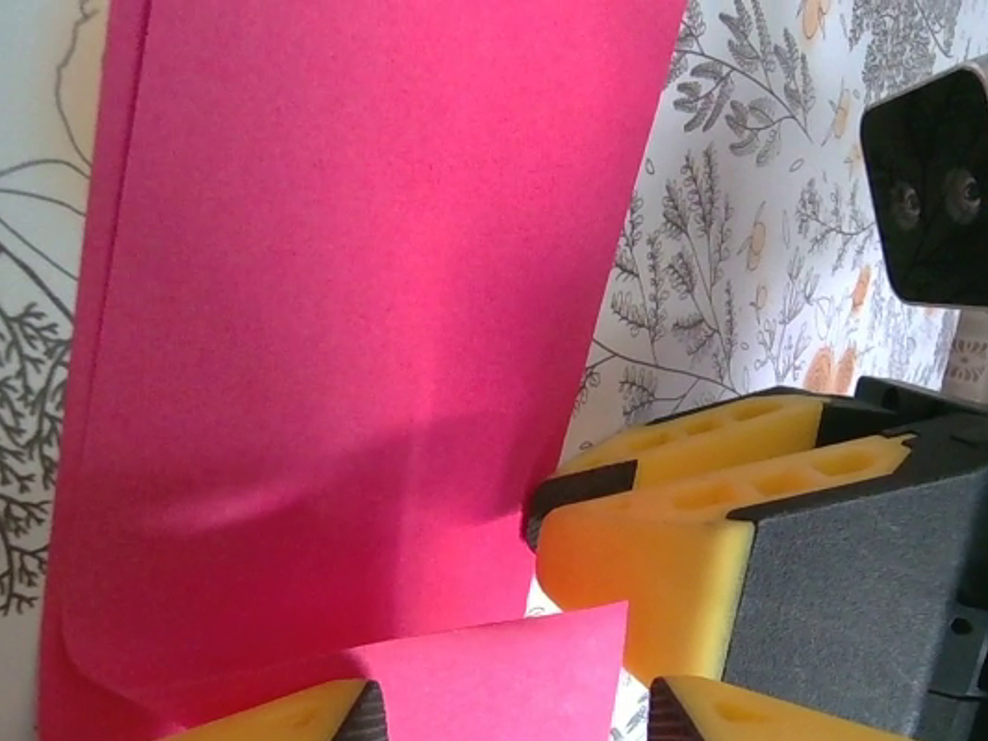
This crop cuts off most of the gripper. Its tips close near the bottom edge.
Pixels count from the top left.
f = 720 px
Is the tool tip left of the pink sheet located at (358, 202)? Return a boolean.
False

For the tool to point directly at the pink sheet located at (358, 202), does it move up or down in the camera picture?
Up

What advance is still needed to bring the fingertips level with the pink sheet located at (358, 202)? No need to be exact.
About 0.03 m

